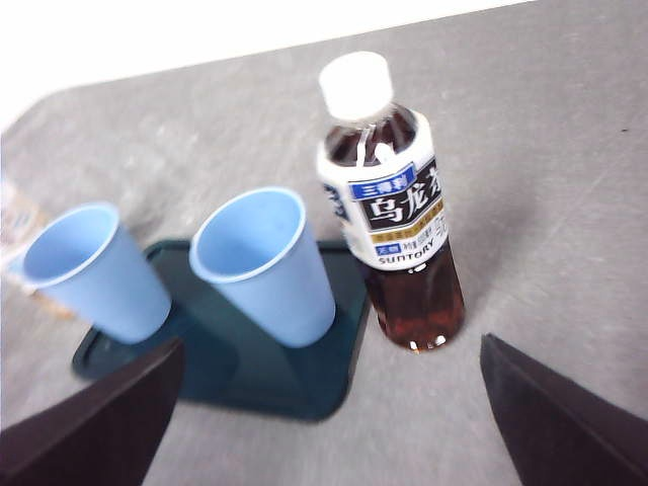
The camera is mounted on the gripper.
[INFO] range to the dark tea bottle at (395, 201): 228 mm
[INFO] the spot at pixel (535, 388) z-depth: 94 mm
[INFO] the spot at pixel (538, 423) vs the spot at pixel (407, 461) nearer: The spot at pixel (538, 423)
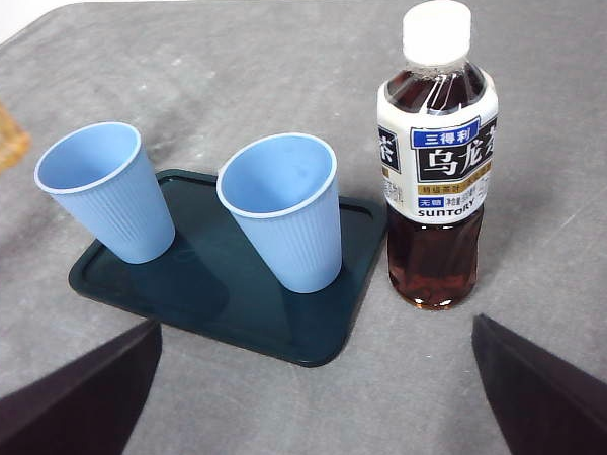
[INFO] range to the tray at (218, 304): 372 mm
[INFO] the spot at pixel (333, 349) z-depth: 325 mm
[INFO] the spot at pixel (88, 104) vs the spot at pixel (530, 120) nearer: The spot at pixel (530, 120)
